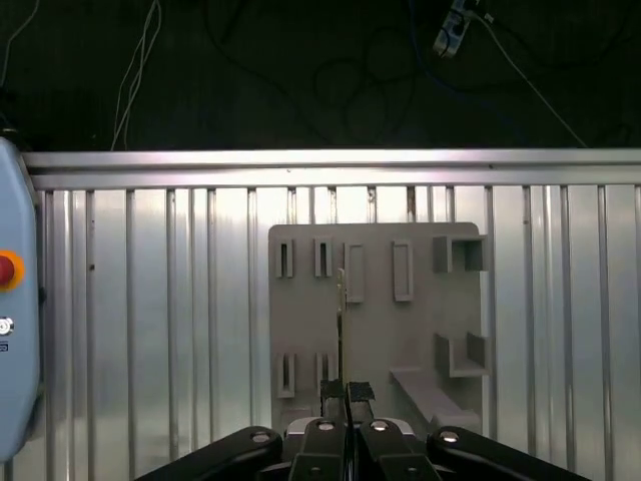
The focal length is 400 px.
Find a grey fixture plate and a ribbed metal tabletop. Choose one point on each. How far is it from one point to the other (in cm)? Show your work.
Grey fixture plate: at (390, 351), depth: about 38.7 cm
Ribbed metal tabletop: at (150, 302), depth: about 38.8 cm
Difference in the image plane: about 23.9 cm
Depth difference = 38.8 - 38.7 = 0.1 cm
Straight-line distance = sqrt(difference in the image plane^2 + depth difference^2) = sqrt(23.9^2 + 0.1^2) = 23.9 cm
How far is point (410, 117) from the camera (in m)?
1.234
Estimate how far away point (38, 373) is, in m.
0.355
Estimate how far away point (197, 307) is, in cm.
38.9
